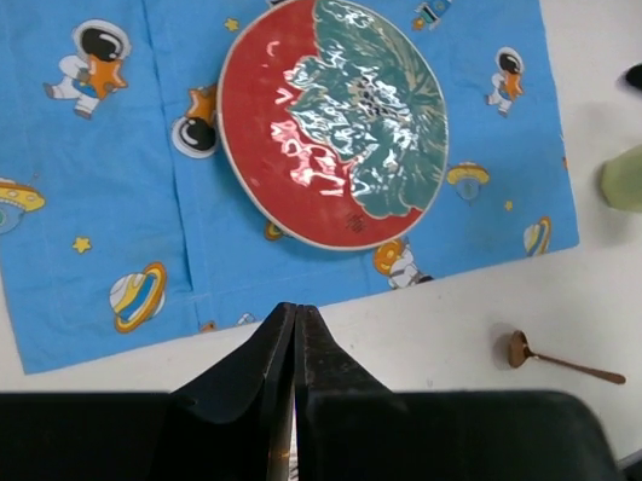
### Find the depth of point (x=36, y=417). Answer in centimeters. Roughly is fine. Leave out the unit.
3

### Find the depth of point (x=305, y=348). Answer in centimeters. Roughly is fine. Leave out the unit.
10

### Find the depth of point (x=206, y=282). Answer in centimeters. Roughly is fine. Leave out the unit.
37

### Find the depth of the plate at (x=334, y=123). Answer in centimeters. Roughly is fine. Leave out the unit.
42

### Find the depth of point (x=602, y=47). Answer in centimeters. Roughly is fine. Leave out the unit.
59

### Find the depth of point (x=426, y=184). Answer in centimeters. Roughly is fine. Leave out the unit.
44

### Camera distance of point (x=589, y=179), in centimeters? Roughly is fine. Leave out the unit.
56

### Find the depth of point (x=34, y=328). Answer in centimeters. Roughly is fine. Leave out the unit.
32

